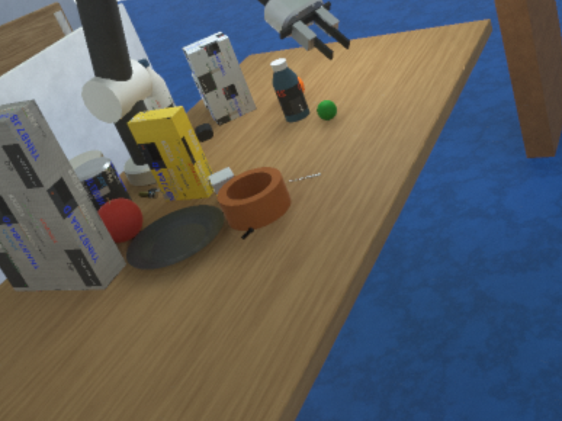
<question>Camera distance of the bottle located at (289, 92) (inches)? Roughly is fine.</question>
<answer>Approximately 53 in.</answer>
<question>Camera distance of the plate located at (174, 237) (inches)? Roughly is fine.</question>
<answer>Approximately 45 in.</answer>
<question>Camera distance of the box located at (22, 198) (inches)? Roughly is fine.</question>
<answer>Approximately 41 in.</answer>
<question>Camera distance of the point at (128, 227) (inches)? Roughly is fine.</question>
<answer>Approximately 46 in.</answer>
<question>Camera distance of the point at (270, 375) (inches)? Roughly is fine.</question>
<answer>Approximately 32 in.</answer>
